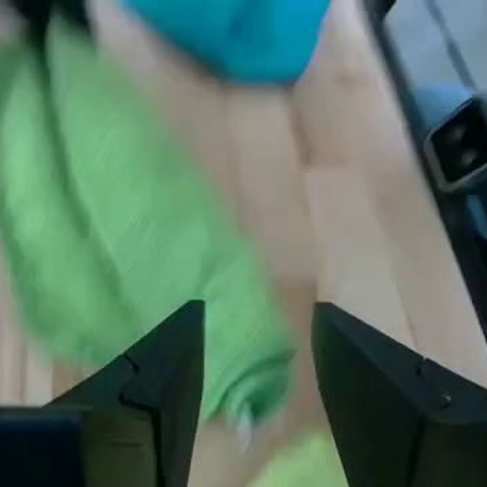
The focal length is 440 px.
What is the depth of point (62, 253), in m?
0.173
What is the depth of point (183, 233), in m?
0.191
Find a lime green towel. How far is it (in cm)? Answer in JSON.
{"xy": [122, 244], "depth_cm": 18.0}
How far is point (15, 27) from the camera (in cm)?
21.1
